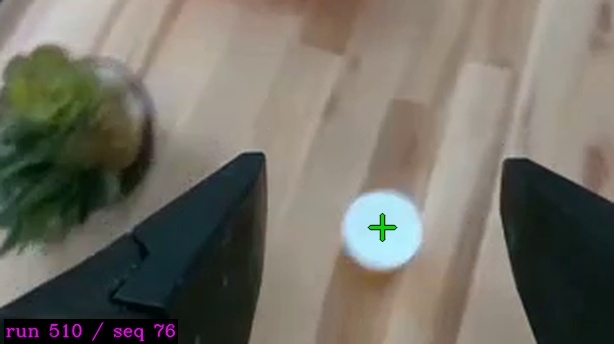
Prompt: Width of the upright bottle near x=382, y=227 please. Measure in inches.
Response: I'd estimate 1.8in.

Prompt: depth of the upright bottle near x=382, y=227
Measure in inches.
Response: About 14.4in from the camera.

